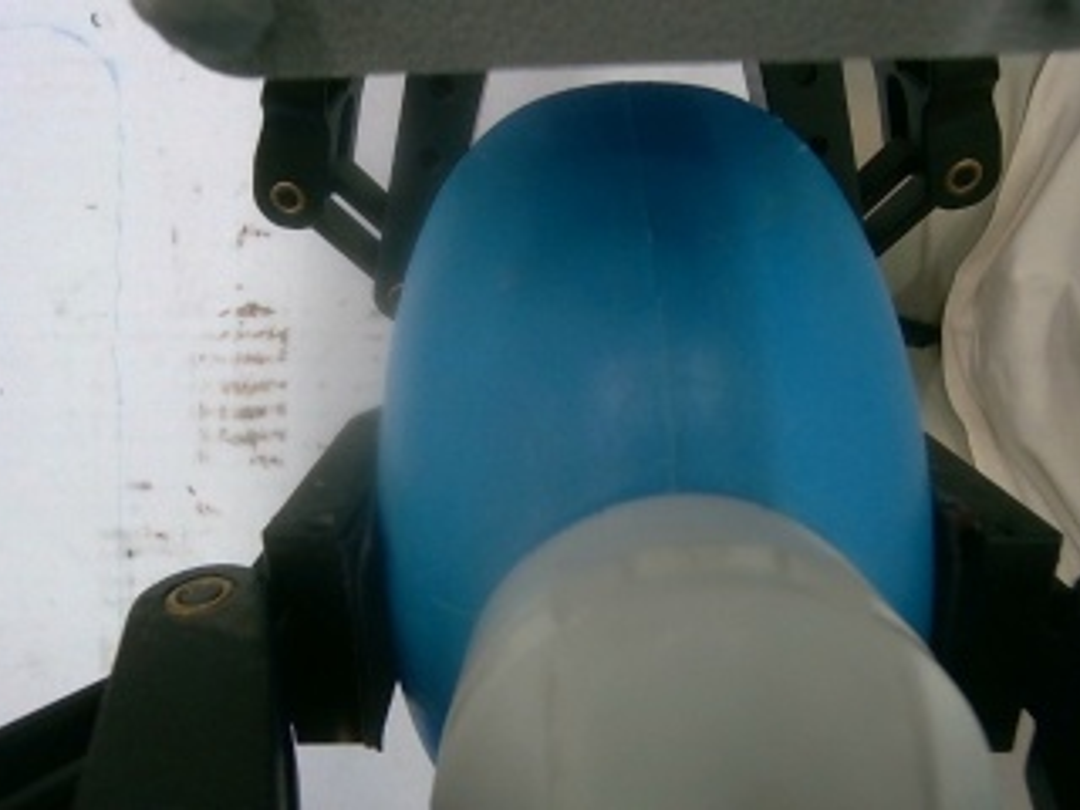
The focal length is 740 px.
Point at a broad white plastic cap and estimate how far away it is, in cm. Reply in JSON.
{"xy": [700, 676], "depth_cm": 5.2}
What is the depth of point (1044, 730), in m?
0.070
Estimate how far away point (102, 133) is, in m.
0.314
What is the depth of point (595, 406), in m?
0.068
